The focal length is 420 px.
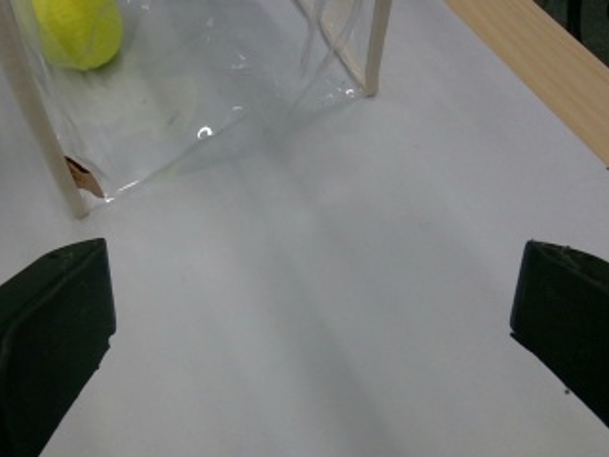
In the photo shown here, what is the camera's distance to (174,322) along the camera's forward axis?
0.245 metres

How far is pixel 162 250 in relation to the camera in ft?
0.863

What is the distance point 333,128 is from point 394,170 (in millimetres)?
55

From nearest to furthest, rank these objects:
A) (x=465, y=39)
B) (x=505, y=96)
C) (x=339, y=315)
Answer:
(x=339, y=315), (x=505, y=96), (x=465, y=39)

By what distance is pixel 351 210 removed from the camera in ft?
0.926

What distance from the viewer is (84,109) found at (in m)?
0.304

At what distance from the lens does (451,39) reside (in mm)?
354

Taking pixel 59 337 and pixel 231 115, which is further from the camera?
pixel 231 115

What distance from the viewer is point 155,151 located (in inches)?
11.51

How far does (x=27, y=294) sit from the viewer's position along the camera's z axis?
6.2 centimetres

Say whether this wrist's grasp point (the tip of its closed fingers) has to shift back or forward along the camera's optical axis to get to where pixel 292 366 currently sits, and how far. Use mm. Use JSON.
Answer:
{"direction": "forward", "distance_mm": 126}

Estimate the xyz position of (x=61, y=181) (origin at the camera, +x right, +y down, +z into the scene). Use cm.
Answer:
(-14.3, -2.8, 23.4)

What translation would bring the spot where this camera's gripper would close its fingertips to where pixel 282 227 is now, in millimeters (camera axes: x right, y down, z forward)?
(-16, -7, 161)

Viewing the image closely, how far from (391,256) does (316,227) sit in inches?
2.01

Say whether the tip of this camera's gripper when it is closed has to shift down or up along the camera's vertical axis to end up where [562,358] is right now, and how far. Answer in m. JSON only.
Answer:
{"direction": "down", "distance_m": 0.019}

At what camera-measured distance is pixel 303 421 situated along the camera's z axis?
0.747 ft

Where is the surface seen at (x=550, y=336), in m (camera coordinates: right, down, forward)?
(0.048, 0.021, 0.084)

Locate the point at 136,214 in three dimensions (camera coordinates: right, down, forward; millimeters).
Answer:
(-114, -10, 272)

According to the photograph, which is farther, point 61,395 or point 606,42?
point 606,42

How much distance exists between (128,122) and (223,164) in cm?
8.2

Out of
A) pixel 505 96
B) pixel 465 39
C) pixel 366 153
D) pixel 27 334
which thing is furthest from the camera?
pixel 465 39

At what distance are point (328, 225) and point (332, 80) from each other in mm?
126

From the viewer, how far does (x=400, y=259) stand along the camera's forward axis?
269mm

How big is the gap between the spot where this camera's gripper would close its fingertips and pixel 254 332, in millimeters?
148

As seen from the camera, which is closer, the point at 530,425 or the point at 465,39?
the point at 530,425

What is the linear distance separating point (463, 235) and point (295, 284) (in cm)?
11.6

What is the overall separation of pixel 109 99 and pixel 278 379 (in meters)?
0.241
